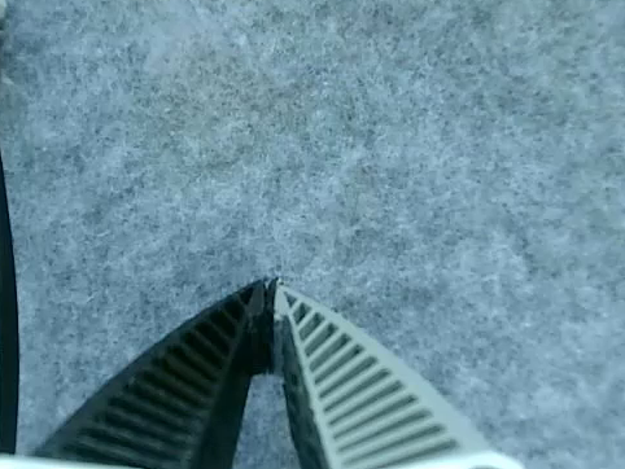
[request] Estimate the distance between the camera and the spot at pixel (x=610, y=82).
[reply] about 4.6 in
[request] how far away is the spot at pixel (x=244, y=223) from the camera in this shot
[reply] about 5.2 in
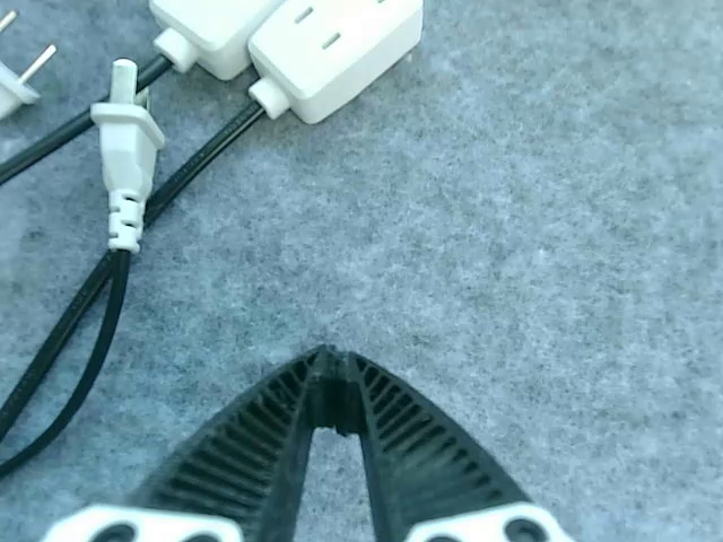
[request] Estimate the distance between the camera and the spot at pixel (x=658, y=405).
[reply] about 5.7 in
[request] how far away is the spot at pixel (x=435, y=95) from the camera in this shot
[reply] about 6.3 in
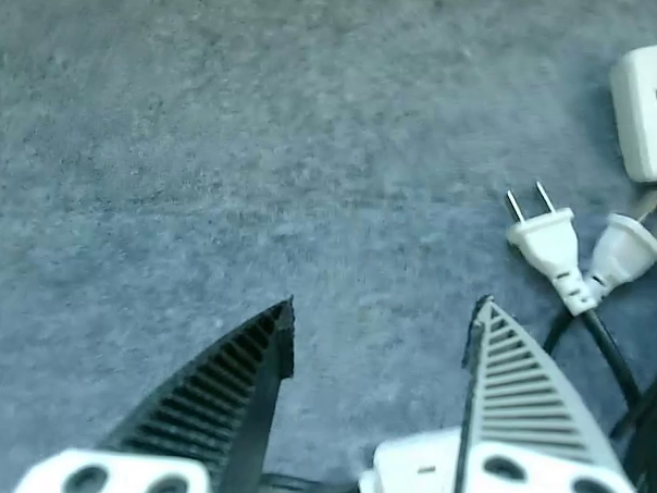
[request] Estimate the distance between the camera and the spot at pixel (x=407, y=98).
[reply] about 8.6 in
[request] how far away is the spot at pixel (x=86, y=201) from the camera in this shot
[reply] about 9.1 in
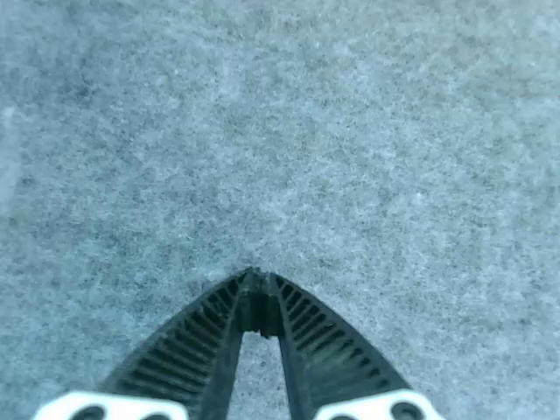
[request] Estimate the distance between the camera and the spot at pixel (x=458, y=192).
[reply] about 5.8 in
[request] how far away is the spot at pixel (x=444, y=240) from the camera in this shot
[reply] about 5.6 in
